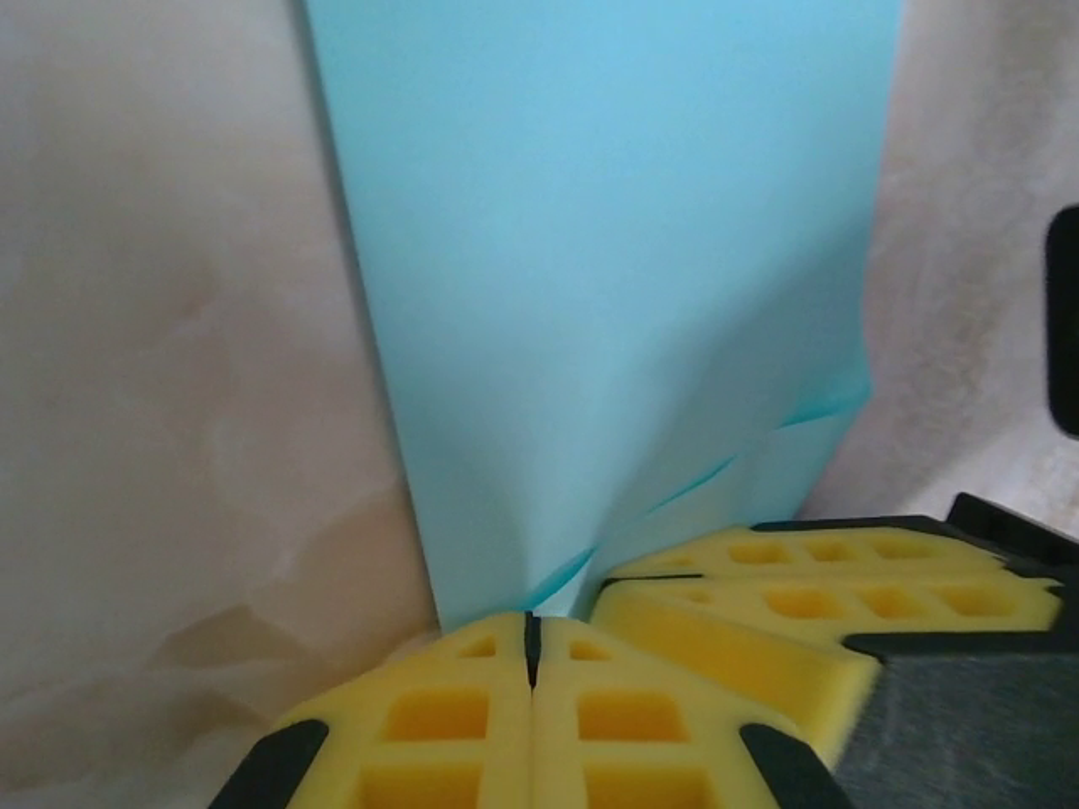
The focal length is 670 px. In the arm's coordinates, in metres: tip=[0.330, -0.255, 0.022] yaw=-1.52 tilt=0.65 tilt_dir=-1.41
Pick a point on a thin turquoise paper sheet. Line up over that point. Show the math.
Thin turquoise paper sheet: at (609, 198)
Going straight down, the gripper lands at: (507, 627)
Gap right in the image ≈ 0.014 m
Gap up in the image ≈ 0.060 m
Image right, in the arm's axes = (cos(yaw), sin(yaw)) = (cos(-1.52), sin(-1.52)) = (0.051, -0.999)
Image up, in the arm's axes = (-sin(yaw), cos(yaw)) = (0.999, 0.051)
Move = gap right × image right + gap up × image up = 0.014 × (0.051, -0.999) + 0.060 × (0.999, 0.051) = (0.061, -0.011) m
Goal = tip + move = (0.330, -0.255) + (0.061, -0.011) = (0.391, -0.266) m
Length of the move = √(0.061² + (-0.011)²) = 0.062 m
Lined up to begin with (within 0.02 m)? 0.062 ≥ 0.02, so no
